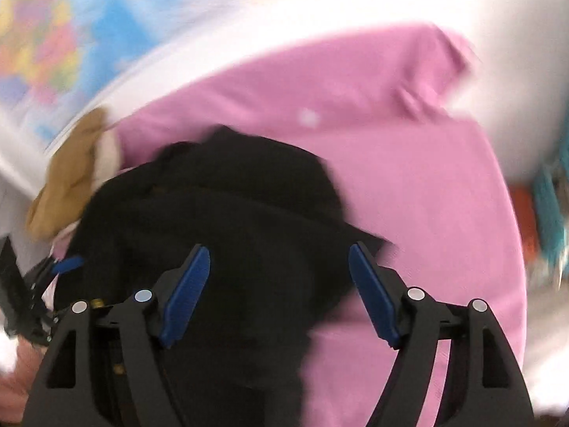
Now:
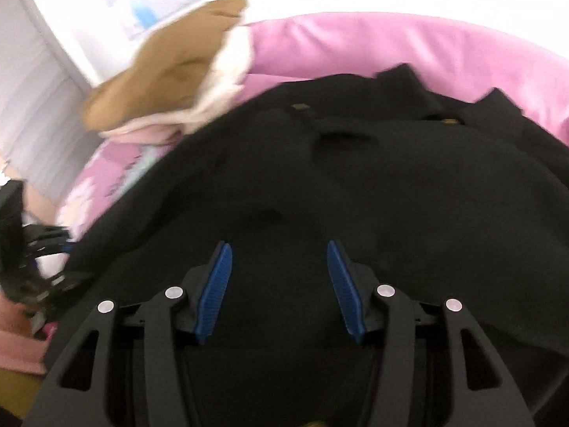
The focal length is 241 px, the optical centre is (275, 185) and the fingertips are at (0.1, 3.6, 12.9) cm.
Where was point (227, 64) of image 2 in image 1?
[106, 168]
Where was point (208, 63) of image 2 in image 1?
[89, 177]
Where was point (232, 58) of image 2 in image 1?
[108, 161]
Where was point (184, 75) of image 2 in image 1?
[78, 192]
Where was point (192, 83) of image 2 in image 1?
[86, 195]
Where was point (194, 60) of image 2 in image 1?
[82, 177]
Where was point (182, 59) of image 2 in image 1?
[76, 178]
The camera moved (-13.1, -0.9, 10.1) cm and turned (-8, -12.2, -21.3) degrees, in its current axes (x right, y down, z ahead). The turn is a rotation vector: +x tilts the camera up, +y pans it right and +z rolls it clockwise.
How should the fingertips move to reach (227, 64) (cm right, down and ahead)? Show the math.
In image 1: (106, 168)
Lens distortion: too large to triangulate
Depth by eye ≈ 28.4 cm
Right of the camera ≈ -6.3 cm
Down from the camera ≈ -16.0 cm
Offset = (right, down, depth) - fingertips = (-6.3, -16.0, 28.4) - (0.1, 3.6, 12.9) = (-6.4, -19.6, 15.5) cm
Between the fingers? no
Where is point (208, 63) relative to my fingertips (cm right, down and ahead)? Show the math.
In image 1: (89, 177)
Lens distortion: too large to triangulate
Depth by eye ≈ 25.1 cm
Right of the camera ≈ -8.0 cm
Down from the camera ≈ -14.5 cm
Offset = (right, down, depth) - fingertips = (-8.0, -14.5, 25.1) - (0.1, 3.6, 12.9) = (-8.1, -18.1, 12.2) cm
Between the fingers? no
